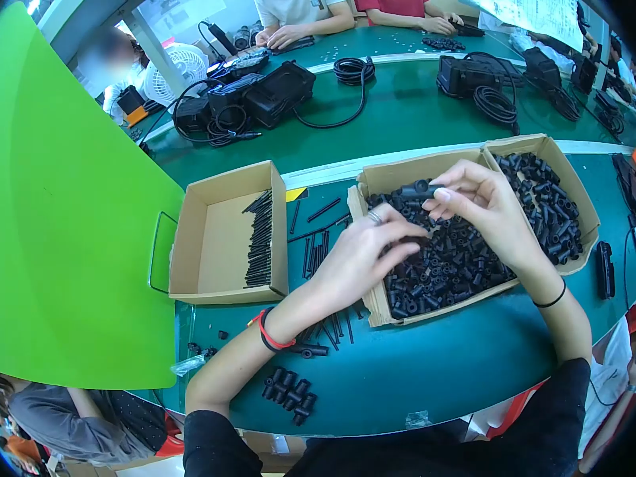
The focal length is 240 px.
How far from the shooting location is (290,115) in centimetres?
55.5

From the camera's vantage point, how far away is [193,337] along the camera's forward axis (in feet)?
1.139

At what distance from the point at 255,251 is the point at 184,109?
0.526m

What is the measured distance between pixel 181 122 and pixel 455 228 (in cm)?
72.5

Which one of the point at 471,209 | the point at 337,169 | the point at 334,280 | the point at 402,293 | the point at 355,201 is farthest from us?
the point at 337,169

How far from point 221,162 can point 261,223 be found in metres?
0.351

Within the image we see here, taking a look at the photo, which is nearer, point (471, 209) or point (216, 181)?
point (471, 209)

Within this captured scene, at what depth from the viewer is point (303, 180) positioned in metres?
0.424

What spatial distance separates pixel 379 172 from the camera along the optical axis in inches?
12.93

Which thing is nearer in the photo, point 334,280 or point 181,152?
point 334,280

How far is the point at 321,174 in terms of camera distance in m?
0.419

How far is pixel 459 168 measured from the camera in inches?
7.92

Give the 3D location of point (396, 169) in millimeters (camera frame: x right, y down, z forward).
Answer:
(111, -96, 322)

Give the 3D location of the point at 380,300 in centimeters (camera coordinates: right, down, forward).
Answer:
(7.1, 6.9, 26.4)

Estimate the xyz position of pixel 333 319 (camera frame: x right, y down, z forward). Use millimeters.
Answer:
(21, 110, 317)

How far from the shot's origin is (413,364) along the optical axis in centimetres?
28.8

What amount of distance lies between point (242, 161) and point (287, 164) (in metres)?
0.125

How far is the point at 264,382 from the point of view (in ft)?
0.936

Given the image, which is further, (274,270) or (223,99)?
(223,99)

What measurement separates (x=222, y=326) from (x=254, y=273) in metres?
0.100

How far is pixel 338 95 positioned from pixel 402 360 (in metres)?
0.593

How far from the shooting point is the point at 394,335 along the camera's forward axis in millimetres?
293

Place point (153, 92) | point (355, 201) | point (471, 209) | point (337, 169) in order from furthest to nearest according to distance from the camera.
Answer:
point (153, 92) > point (337, 169) > point (355, 201) > point (471, 209)
